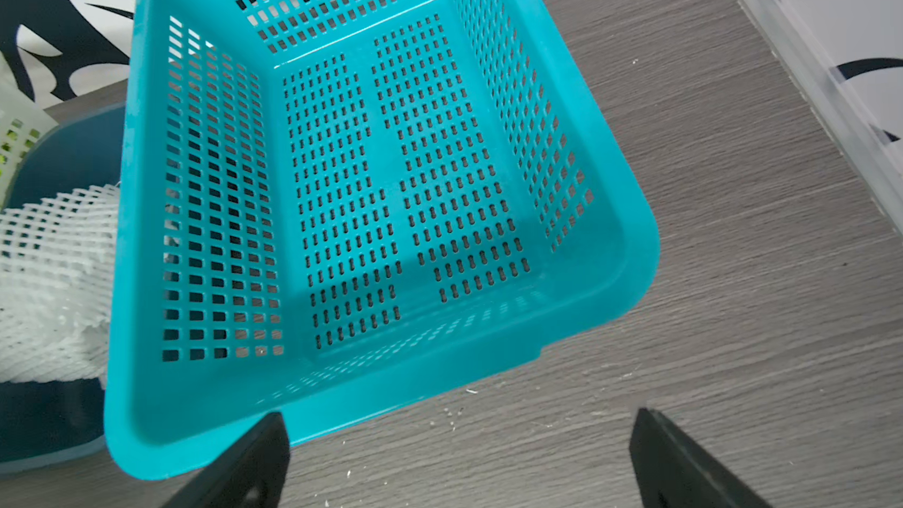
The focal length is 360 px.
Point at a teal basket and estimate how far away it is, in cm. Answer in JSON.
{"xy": [385, 213], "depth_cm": 29.2}
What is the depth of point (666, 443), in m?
0.082
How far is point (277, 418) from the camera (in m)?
0.089
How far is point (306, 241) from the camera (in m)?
0.294
